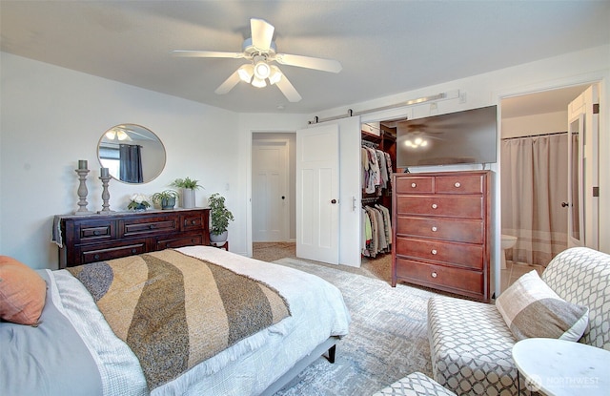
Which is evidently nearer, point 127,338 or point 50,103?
point 127,338

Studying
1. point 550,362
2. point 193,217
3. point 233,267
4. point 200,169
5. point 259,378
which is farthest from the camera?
point 200,169

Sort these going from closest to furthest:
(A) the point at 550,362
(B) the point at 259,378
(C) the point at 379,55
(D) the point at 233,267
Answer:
1. (A) the point at 550,362
2. (B) the point at 259,378
3. (D) the point at 233,267
4. (C) the point at 379,55

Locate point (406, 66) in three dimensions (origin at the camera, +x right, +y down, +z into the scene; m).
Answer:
(1.03, -1.34, 2.70)

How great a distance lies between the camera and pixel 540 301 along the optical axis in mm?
1311

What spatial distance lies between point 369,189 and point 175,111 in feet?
9.98

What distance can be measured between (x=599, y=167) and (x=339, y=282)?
2.71 meters

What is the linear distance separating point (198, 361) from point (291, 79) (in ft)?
9.15

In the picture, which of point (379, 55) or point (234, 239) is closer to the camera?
point (379, 55)

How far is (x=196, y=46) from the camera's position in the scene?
2275 mm

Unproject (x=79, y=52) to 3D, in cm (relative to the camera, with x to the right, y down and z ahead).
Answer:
(-204, -131, 240)

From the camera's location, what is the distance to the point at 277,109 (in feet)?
13.6

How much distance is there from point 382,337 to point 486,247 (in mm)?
1336

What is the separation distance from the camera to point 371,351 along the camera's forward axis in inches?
73.6

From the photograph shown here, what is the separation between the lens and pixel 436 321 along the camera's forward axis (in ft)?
5.14

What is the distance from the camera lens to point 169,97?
3.51 meters

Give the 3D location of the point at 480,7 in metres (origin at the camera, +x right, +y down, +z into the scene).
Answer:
(1.19, -1.29, 1.80)

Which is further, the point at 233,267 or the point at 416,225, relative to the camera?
the point at 416,225

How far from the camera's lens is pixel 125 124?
10.3 feet

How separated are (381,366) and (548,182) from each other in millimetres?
4016

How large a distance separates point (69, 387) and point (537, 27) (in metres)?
3.33

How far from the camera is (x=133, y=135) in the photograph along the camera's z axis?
127 inches

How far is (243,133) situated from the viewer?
14.4ft
